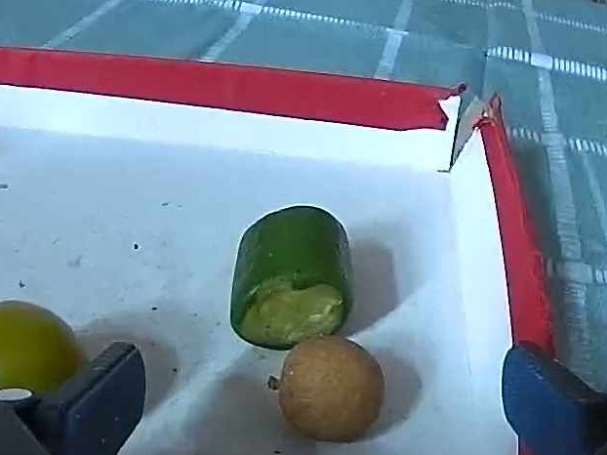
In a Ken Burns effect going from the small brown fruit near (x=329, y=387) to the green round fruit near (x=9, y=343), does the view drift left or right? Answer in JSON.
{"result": "left"}
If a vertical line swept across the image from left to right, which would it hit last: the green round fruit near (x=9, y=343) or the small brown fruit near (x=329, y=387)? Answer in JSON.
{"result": "the small brown fruit"}
